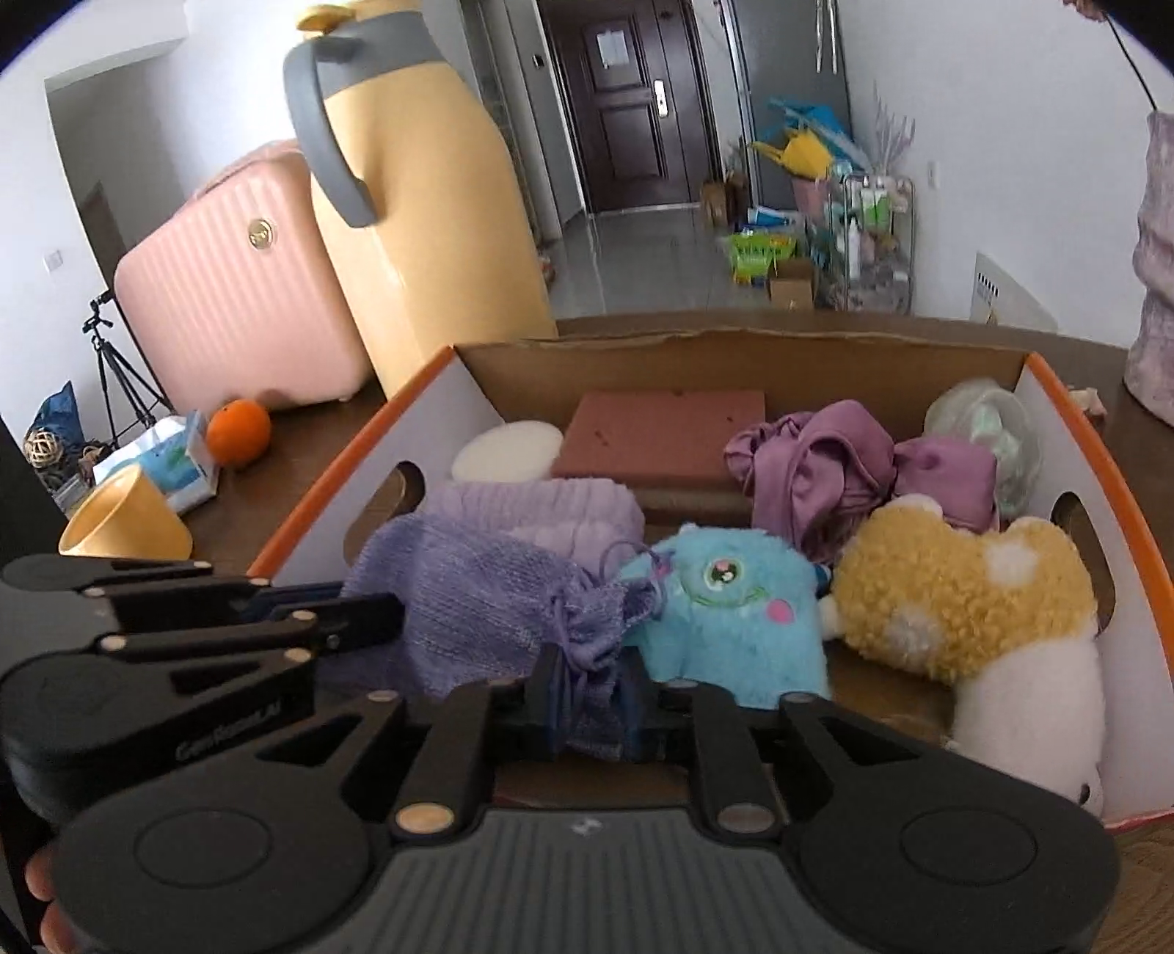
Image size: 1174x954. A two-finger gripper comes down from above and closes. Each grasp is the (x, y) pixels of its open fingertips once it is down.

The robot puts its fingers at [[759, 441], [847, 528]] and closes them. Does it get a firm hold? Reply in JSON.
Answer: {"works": false, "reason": "slips"}

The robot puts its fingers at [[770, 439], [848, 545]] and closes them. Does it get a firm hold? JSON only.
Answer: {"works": false, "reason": "slips"}

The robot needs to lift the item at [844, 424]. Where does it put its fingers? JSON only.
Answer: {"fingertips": [[778, 412], [872, 489]]}

